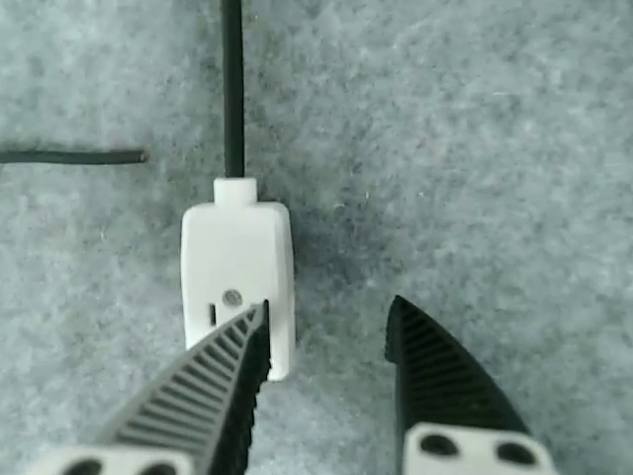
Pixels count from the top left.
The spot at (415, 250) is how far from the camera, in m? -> Its depth is about 0.137 meters.
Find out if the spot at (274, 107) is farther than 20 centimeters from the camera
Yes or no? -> No.
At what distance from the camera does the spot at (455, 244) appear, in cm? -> Estimated at 13.5 centimeters.
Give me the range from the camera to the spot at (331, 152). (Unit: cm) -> The depth is 13.5 centimeters.
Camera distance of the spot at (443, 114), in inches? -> It's about 5.0 inches away.
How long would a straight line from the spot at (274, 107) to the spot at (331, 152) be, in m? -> Just about 0.022 meters.
